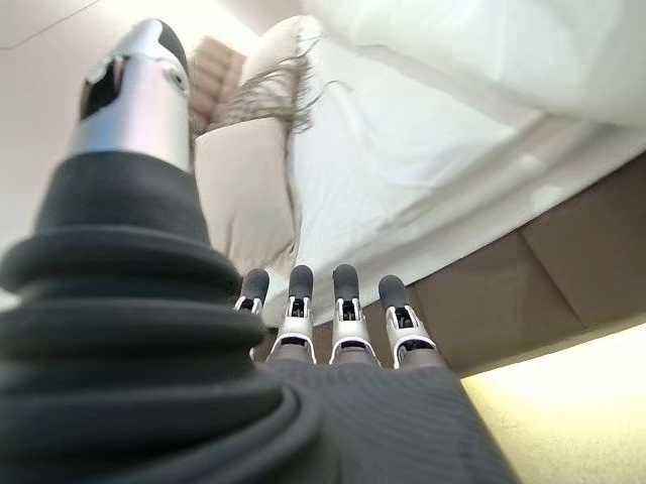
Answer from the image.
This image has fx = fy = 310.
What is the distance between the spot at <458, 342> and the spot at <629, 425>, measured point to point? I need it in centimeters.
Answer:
24.1 centimeters
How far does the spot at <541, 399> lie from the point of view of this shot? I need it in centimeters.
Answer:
52.6 centimeters
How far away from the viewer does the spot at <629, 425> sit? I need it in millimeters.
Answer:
447 millimeters
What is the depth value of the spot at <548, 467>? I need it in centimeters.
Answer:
48.4 centimeters
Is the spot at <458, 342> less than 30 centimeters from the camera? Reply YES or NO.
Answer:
NO
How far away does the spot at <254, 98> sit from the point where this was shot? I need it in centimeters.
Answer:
108.3 centimeters
